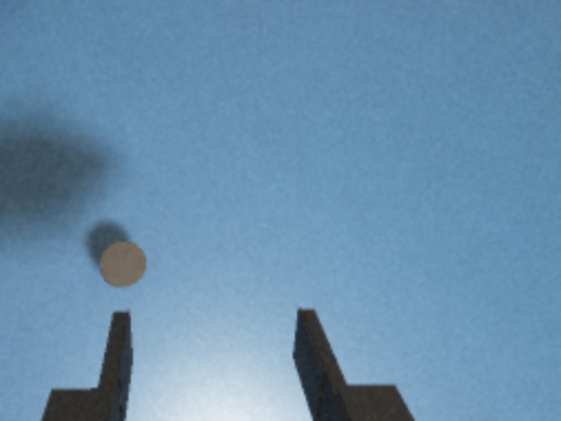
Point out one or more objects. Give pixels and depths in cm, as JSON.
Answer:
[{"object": "cylinder", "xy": [123, 264], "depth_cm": 28.7}]

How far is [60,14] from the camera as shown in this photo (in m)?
0.326

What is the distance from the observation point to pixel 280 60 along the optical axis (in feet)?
1.276

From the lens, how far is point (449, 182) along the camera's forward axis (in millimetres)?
427

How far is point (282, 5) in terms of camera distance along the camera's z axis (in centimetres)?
39.8

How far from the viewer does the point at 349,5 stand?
16.63 inches

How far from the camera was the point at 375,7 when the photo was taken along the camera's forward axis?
43.2 centimetres
